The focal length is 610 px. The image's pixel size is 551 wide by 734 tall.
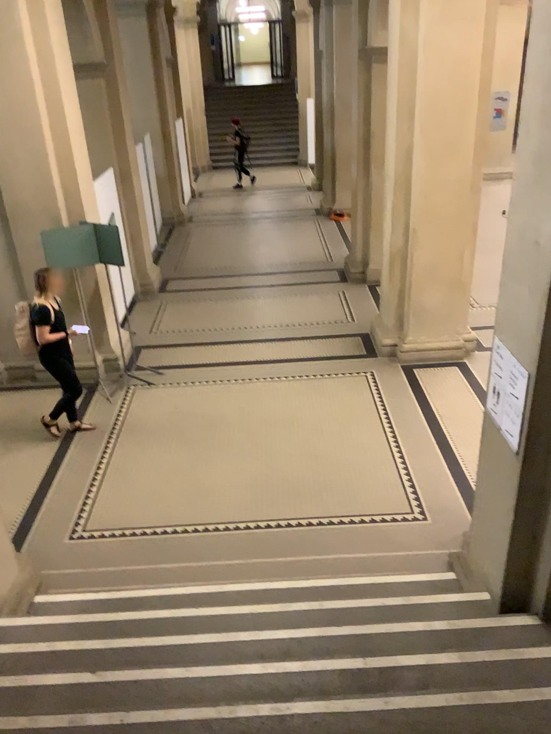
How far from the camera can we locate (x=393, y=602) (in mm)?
3518

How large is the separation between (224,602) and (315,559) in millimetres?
859

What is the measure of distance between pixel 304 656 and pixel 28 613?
1.72 m

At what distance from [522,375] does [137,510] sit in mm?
3212

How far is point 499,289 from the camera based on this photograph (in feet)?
10.1

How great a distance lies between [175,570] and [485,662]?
2144 millimetres

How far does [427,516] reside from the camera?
4609 millimetres

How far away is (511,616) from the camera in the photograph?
325 cm

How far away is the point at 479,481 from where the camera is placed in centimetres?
336

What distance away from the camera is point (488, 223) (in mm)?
3033

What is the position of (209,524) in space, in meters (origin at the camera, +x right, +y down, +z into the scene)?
(-0.50, 1.27, 4.69)

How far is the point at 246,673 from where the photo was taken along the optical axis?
2.79m

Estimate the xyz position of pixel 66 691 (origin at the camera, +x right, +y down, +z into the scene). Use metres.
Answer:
(-0.92, 1.47, 2.70)

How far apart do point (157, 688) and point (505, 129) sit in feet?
9.80

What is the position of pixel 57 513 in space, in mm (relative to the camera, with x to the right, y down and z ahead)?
(-1733, 1233, 4879)

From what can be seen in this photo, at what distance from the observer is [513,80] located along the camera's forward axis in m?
2.72

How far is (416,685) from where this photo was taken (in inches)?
105
